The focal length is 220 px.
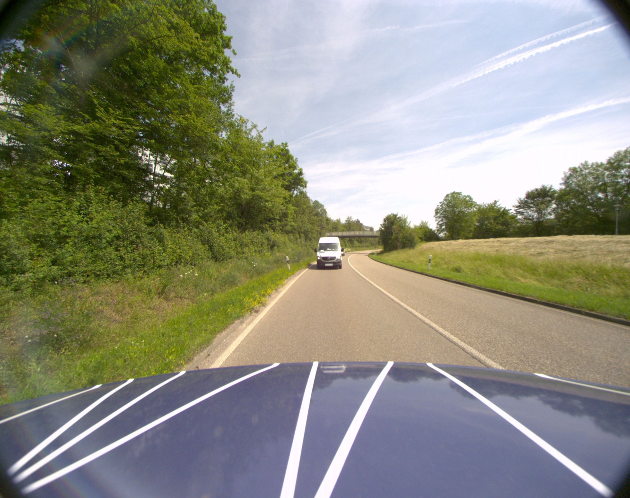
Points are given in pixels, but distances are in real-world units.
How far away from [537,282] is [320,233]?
4972 centimetres

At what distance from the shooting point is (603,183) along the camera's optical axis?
30527 mm

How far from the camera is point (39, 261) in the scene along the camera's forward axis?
4453mm

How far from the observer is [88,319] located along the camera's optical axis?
12.7 ft

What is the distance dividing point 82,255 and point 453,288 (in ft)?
40.5

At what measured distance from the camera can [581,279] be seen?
8.02 m

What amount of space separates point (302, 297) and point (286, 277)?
4.14 m

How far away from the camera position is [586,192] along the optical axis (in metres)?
28.7

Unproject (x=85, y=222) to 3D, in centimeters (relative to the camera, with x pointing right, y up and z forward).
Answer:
(-572, 72, 550)

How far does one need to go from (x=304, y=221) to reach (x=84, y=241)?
33316 mm

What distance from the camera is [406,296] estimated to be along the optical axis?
7.81m

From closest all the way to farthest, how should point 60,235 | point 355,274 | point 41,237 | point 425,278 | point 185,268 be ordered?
1. point 41,237
2. point 60,235
3. point 185,268
4. point 425,278
5. point 355,274

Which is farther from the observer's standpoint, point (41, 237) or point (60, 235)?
point (60, 235)

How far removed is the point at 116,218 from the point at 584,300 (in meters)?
13.3

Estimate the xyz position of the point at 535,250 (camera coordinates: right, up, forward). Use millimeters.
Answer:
(13706, 69, 13805)

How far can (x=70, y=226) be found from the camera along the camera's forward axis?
501cm

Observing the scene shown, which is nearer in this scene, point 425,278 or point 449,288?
point 449,288

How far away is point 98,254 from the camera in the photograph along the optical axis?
18.4ft

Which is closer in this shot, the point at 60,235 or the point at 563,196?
the point at 60,235

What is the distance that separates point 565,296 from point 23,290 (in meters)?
12.4

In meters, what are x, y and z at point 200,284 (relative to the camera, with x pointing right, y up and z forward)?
(-4.34, -1.24, 8.33)

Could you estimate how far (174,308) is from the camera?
6.29 metres

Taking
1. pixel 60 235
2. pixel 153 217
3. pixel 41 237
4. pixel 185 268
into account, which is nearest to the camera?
pixel 41 237
